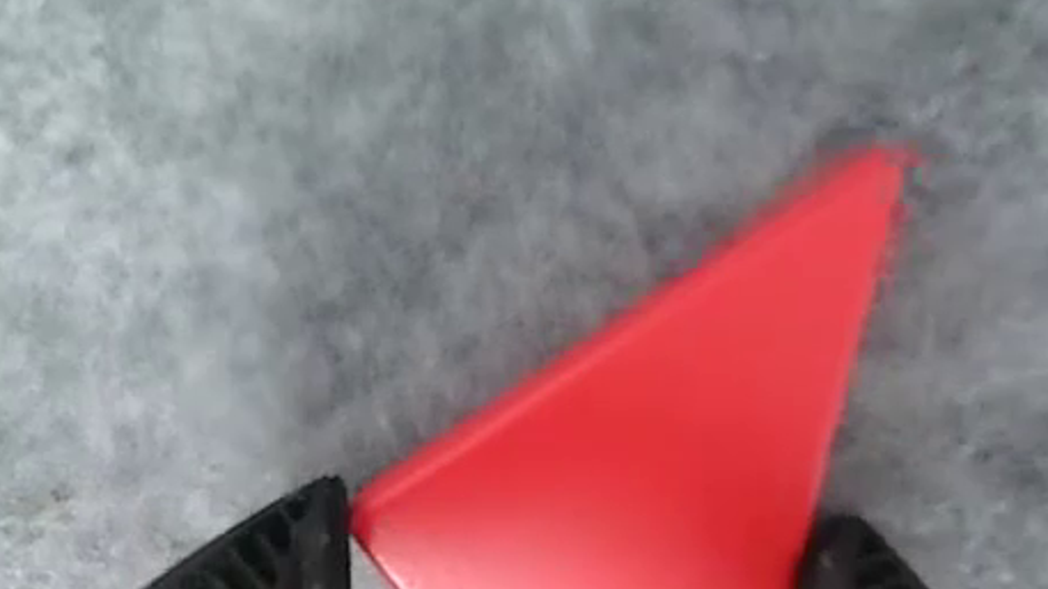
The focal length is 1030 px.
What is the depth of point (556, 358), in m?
0.116
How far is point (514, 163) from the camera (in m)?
0.111
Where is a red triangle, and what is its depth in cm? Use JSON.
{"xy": [595, 544], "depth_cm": 11.1}
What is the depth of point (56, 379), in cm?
12.4
